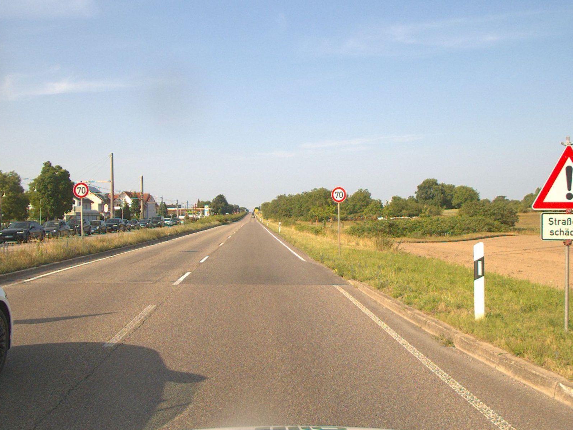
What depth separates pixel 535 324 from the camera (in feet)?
24.3

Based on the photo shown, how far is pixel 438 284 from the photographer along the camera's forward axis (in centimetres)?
1137

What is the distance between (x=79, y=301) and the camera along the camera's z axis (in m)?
10.4

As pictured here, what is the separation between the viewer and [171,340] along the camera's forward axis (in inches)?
289

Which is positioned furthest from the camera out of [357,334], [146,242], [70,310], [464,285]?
[146,242]

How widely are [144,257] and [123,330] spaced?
14398 mm

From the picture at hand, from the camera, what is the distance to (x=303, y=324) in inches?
337

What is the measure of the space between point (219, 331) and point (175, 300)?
2926mm

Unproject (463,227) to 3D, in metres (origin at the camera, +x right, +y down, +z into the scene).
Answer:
(19.59, 1.35, 64.78)

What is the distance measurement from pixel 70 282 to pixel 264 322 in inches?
261

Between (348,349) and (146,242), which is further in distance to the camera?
(146,242)

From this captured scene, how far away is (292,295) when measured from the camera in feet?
37.9

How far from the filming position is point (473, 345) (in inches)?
271

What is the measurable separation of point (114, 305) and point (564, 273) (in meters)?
16.1

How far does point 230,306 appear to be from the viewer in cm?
994

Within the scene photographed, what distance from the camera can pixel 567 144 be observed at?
717 cm

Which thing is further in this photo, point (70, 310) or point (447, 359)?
point (70, 310)

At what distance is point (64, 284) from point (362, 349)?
841cm

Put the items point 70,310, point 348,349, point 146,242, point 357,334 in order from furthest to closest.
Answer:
point 146,242
point 70,310
point 357,334
point 348,349

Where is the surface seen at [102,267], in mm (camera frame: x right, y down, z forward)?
(-5548, 1498, 17293)

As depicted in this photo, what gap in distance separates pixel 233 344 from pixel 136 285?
6.31 metres

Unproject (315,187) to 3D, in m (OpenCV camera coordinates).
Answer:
(1.14, -1.04, 22.73)

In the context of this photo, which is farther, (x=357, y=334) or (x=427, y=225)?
(x=427, y=225)
